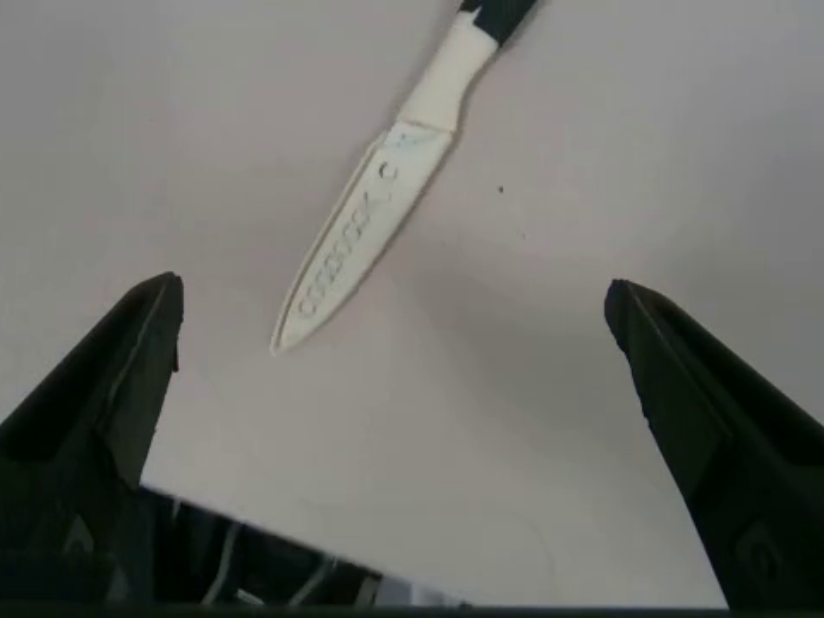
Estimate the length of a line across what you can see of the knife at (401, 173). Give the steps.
Actual size ≈ 3.1 cm
Edges: (365, 151), (425, 188)
Apparent size = √((425 - 365)² + (188 - 151)²) = 70 px
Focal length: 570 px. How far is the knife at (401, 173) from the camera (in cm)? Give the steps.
Distance = focal length · actual size / apparent size = 570 · 3.1 / 70 = 25.2 cm
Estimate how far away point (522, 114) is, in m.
0.240
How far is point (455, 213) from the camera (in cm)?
24.4
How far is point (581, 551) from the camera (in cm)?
23.3
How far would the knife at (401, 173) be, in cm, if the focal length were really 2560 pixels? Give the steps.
Distance = focal length · actual size / apparent size = 2560 · 3.1 / 70 = 113.4 cm
